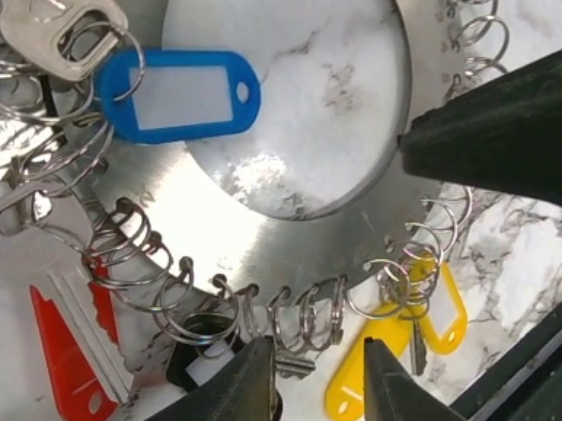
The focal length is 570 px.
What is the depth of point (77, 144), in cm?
13.7
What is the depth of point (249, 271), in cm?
17.5
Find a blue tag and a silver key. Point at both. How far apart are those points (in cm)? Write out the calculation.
Blue tag: at (197, 95), depth ≈ 15.0 cm
Silver key: at (28, 258), depth ≈ 13.2 cm
Offset across the image ≈ 5.6 cm
Depth offset = 15.0 − 13.2 = 1.8 cm
Distance = √(offset across the image² + depth offset²) = √(5.6² + 1.8²) = 5.9 cm
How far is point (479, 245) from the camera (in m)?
0.24
